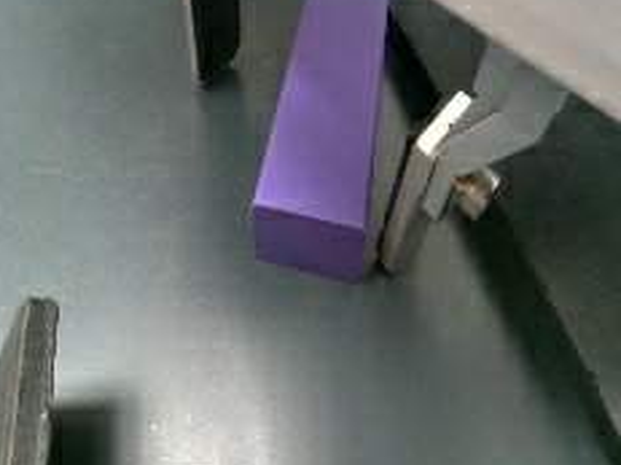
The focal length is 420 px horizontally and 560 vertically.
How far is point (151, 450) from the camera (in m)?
0.107
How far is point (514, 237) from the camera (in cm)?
12.1
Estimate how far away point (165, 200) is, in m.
0.144
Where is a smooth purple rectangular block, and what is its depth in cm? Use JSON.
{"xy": [310, 202], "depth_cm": 11.6}
